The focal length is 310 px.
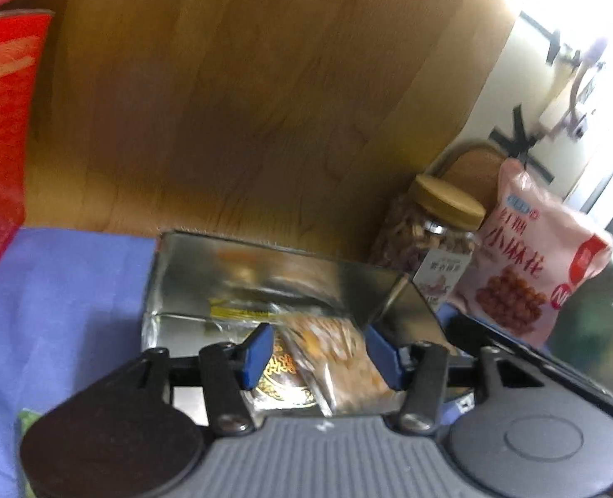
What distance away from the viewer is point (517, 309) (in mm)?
351

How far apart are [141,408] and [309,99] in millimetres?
257

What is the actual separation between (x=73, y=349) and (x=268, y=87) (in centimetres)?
24.9

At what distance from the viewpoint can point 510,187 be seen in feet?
1.118

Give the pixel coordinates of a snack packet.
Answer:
[341,367]

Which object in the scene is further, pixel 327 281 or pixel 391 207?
pixel 391 207

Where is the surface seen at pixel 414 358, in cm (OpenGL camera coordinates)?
(3.6, -3.7, -9.5)

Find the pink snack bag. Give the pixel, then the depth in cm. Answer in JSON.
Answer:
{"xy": [537, 263], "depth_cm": 32.5}

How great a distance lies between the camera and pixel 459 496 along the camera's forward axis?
36mm

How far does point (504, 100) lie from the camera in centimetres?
29.5

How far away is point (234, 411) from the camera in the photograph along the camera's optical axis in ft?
0.210

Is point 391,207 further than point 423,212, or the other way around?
point 391,207

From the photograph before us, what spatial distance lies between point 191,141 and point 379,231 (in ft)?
0.791

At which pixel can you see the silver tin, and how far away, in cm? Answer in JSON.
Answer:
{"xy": [241, 271], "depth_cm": 21.4}

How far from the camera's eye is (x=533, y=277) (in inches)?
13.00

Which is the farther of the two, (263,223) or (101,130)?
(263,223)

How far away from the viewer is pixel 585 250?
0.304 m

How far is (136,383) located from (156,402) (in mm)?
17

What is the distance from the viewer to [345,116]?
0.872 ft

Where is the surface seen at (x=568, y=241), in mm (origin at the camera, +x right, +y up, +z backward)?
(353, 13, -309)
